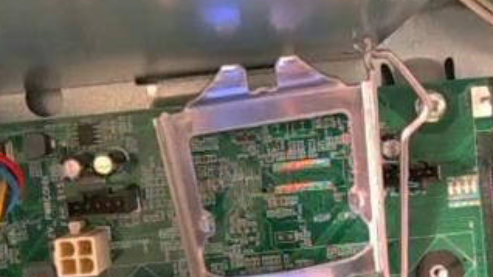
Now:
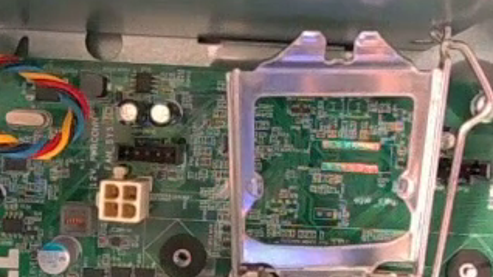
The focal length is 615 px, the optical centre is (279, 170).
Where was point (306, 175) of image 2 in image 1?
[261, 201]
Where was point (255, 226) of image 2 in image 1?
[218, 259]
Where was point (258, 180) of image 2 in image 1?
[208, 216]
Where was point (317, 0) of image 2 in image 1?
[222, 37]
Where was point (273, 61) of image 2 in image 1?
[198, 99]
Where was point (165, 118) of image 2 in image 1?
[108, 168]
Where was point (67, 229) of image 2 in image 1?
out of view
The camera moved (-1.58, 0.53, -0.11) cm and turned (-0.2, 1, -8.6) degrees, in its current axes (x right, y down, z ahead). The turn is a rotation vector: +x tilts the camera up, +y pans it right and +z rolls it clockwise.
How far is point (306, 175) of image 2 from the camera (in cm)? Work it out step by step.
In image 1: (261, 201)
Lens distortion: small
With the camera's turn undone = (261, 201) rotated by (0.2, -1, 8.6) degrees = (246, 195)
Shift in x = 246 - 306 = -60 px
Pixels from centre = 246 - 279 = -33 px
Depth = (focal length * move right - pixels from centre * move ahead) / shift = (615 * (-1.58) - (-33) * (-0.11)) / (-60) = (-971.7 - 3.63) / (-60) = -975.33 / (-60) = 16.3 cm
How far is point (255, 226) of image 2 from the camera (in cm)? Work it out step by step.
In image 1: (218, 259)
Lens distortion: small
With the camera's turn undone = (218, 259) rotated by (0.2, -1, 8.6) degrees = (195, 246)
Shift in x = 195 - 255 = -60 px
Pixels from centre = 195 - 279 = -84 px
Depth = (focal length * move right - pixels from centre * move ahead) / shift = (615 * (-1.58) - (-84) * (-0.11)) / (-60) = (-971.7 - 9.24) / (-60) = -980.94 / (-60) = 16.3 cm
